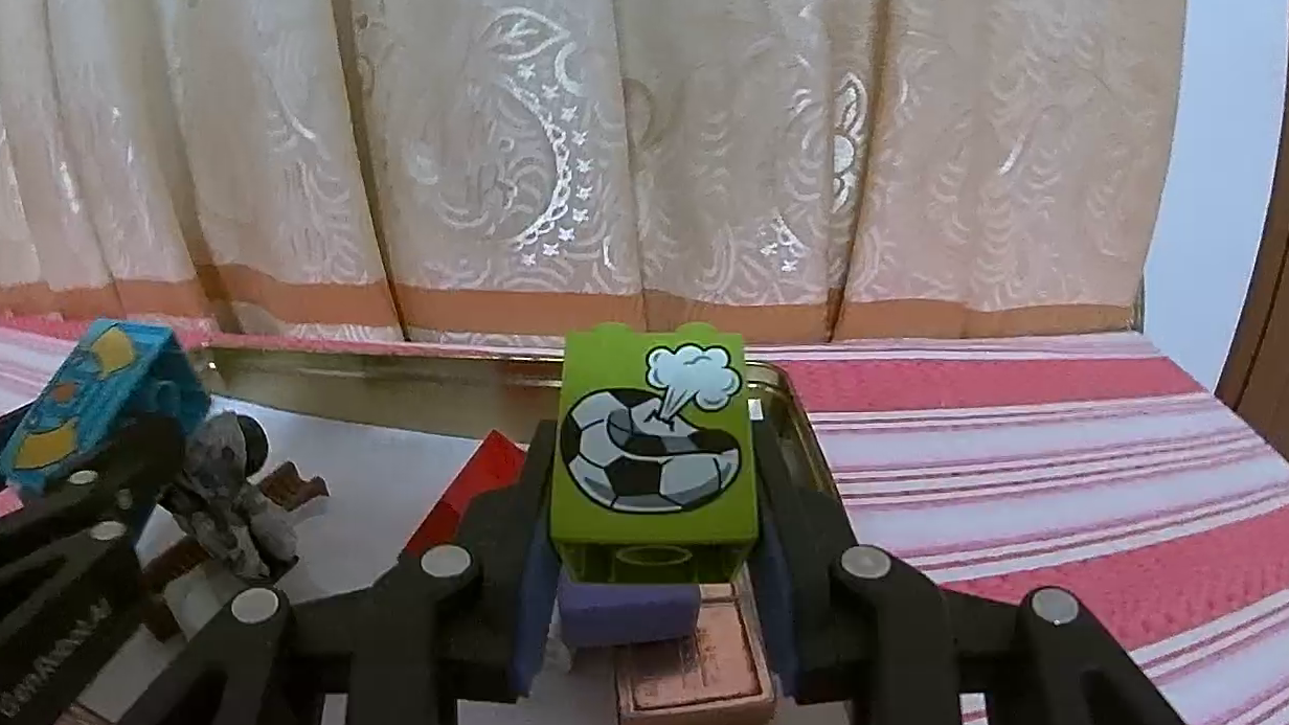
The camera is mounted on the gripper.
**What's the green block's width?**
The breadth of the green block is about 31 mm.

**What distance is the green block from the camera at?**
The photo places the green block at a depth of 99 mm.

